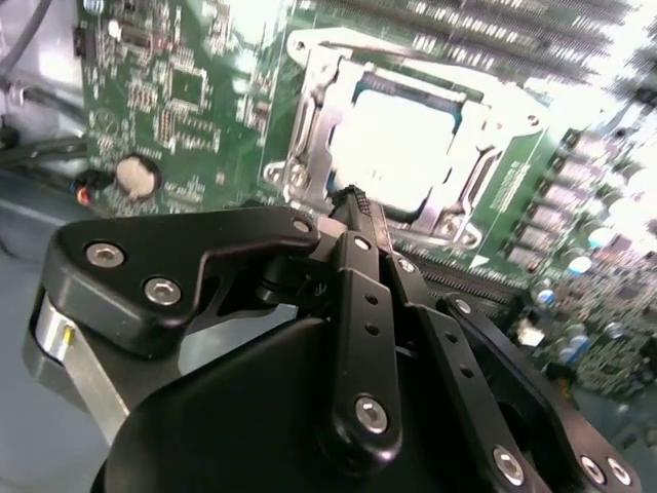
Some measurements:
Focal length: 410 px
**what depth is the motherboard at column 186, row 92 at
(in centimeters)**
17.9 centimeters

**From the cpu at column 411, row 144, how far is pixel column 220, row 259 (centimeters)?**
10.1 centimeters

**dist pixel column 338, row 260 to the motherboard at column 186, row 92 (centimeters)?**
11.8 centimeters

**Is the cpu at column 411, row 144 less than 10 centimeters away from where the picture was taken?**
no

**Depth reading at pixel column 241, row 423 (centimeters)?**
6.2 centimeters

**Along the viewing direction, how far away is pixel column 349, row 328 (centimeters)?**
8.1 centimeters

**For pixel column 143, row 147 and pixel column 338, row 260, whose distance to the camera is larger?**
pixel column 143, row 147

